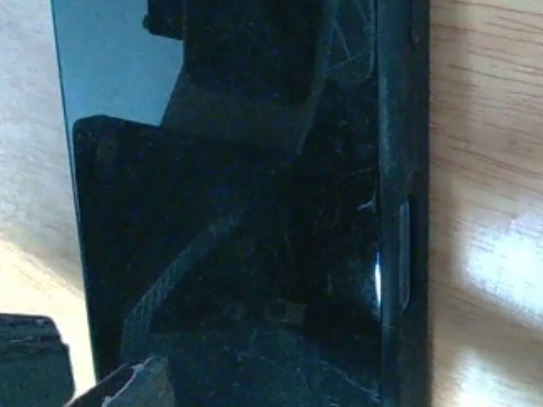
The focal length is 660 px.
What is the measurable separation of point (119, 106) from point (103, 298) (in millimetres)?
41

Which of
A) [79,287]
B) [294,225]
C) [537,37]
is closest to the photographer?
[537,37]

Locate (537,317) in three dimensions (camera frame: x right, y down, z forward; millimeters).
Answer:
(40, 17, 95)

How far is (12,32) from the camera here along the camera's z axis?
181 mm

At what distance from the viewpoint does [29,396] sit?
13.9 cm

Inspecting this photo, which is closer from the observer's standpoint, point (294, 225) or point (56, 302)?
point (294, 225)

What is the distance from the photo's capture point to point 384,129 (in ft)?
0.302

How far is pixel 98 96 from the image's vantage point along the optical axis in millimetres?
129

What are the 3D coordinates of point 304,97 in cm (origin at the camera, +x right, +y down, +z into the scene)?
(0.5, -1.6, 9.9)

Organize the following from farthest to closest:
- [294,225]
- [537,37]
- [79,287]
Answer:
[79,287]
[294,225]
[537,37]

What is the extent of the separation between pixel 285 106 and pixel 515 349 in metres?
0.052

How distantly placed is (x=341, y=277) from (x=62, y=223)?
10.5cm

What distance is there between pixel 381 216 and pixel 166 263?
4.8cm

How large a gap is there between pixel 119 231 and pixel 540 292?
7.9 cm

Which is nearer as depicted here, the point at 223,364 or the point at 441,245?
the point at 441,245

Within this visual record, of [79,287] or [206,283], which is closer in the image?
[206,283]

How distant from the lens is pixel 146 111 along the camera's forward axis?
12.2cm

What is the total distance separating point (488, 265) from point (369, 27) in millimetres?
41

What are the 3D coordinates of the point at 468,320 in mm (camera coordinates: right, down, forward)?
(32, 19, 104)

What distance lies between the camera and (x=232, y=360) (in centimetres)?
12.3

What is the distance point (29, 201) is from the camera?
0.639ft

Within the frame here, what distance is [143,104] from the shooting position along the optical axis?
122 millimetres

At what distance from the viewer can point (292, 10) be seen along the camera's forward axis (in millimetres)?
97
